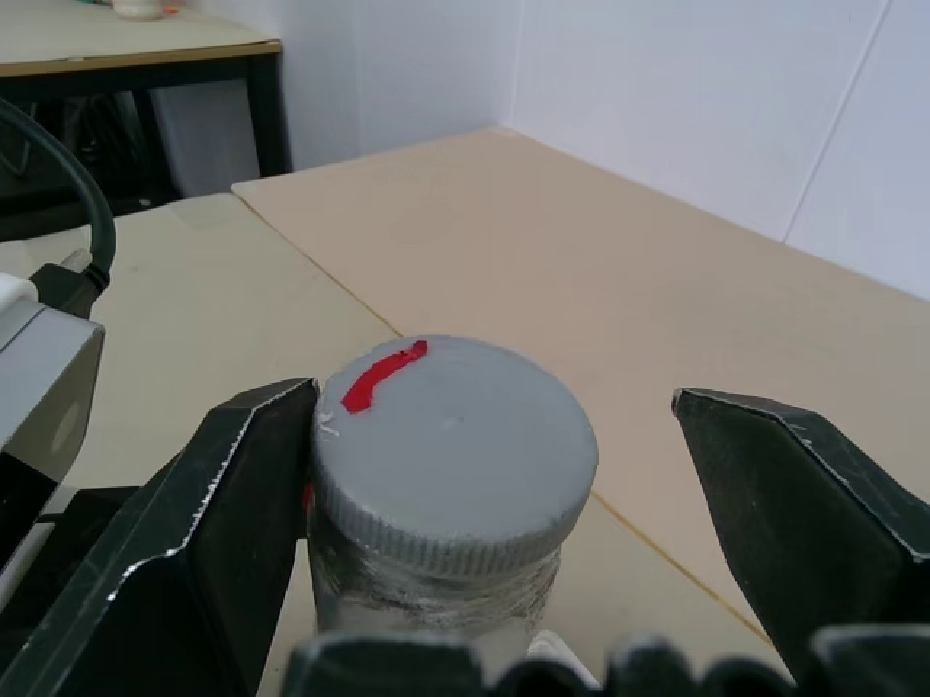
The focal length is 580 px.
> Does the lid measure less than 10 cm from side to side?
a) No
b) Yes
b) Yes
